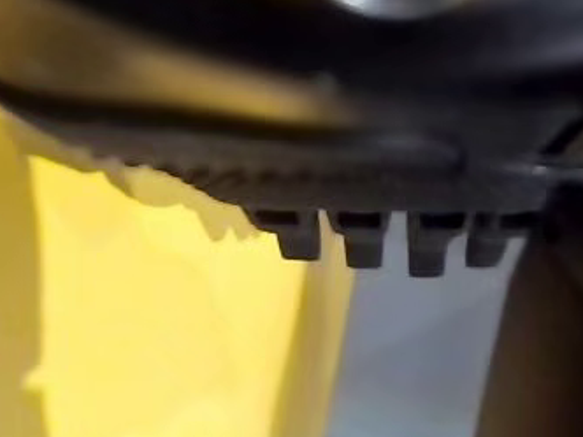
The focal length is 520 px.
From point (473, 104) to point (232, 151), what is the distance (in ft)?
0.082

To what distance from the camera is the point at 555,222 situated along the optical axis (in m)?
0.057

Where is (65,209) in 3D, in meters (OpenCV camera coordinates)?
(-0.049, 0.000, 0.134)

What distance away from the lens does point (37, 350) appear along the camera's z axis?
129mm

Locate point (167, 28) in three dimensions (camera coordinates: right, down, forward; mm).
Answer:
(-9, -14, 48)

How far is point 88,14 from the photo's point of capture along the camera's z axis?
49mm

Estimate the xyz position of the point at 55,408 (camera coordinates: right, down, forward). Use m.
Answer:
(-0.055, 0.046, 0.135)

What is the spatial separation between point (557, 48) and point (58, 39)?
4.1cm

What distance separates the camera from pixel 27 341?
126 millimetres

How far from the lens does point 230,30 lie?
4.7 cm

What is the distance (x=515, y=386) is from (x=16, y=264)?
10.4 centimetres

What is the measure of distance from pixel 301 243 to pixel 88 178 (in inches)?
2.17

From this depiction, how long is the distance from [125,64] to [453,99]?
28mm

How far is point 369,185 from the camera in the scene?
0.067 m

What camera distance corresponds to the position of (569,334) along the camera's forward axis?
4.9 centimetres

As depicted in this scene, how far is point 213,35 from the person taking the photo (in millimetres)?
48

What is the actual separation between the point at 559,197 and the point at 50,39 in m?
0.051

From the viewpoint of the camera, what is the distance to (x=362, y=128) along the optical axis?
1.97 inches
